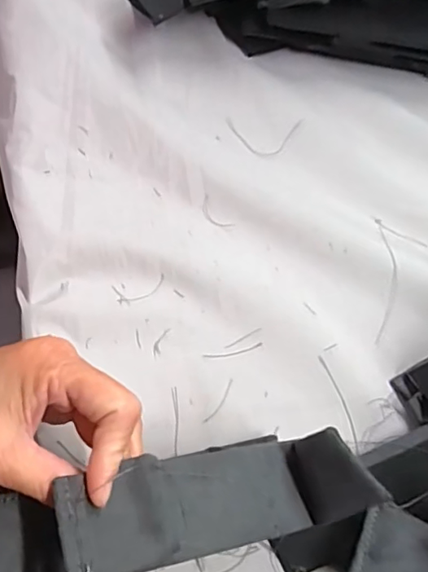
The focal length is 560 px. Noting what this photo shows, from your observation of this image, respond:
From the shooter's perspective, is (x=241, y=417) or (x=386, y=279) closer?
(x=241, y=417)

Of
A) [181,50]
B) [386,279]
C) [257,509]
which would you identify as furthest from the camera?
[181,50]

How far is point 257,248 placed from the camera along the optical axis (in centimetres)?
39.2

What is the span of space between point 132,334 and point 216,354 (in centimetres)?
5.5

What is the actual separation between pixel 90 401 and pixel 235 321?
164 mm

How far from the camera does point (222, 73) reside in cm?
44.8

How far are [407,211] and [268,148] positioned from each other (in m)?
0.11

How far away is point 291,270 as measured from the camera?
39.1 cm

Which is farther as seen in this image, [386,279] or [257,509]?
[386,279]

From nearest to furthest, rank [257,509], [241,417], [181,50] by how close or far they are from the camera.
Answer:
[257,509] < [241,417] < [181,50]

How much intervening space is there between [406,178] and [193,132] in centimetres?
15.5

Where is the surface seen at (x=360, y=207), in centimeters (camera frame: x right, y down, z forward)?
(9.7, -5.2, 42.2)

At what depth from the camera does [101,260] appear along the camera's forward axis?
0.36m

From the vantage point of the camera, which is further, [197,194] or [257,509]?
[197,194]

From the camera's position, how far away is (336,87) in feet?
1.51

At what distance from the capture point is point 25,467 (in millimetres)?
215

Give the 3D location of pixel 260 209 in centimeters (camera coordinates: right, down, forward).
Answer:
(2.8, -5.0, 40.5)

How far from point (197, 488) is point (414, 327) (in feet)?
0.68

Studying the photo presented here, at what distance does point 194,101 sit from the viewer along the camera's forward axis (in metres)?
0.43

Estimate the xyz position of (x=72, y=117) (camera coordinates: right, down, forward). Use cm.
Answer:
(-10.4, -11.9, 40.4)

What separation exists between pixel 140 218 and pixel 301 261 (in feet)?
0.37

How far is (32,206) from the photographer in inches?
14.53

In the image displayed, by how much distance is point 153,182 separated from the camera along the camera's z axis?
0.40 meters
